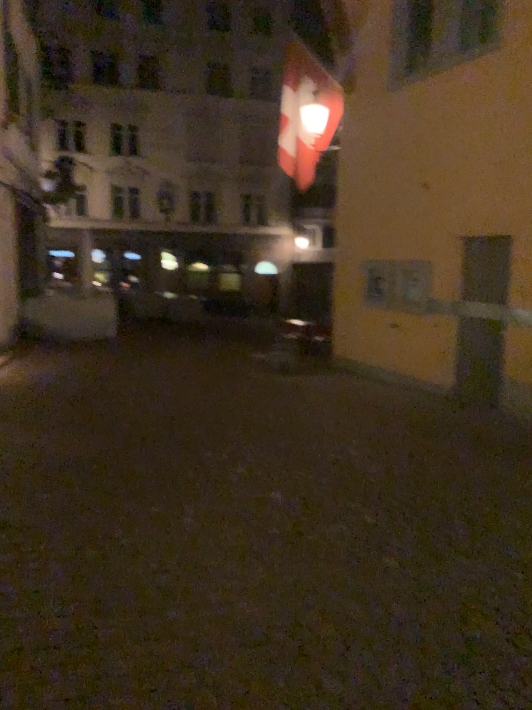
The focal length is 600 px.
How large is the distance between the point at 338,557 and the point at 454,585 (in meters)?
0.63

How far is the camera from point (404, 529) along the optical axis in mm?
3752

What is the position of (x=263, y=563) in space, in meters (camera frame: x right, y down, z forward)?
(-0.01, 1.18, 3.26)

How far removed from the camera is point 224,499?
4.14 meters

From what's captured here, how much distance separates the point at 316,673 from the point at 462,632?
0.74 metres

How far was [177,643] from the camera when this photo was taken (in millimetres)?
2547

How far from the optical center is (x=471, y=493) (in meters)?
4.44

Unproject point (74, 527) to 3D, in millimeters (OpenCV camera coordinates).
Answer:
(-1156, 1093, 3627)

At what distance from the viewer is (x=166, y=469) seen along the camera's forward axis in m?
4.74

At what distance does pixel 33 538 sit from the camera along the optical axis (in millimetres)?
3467

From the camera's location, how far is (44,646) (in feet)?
8.20

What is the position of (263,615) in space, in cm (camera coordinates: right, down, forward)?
(-1, 124, 276)

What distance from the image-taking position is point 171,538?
3.52 metres

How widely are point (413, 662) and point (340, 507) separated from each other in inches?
64.1

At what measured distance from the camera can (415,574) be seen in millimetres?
3191
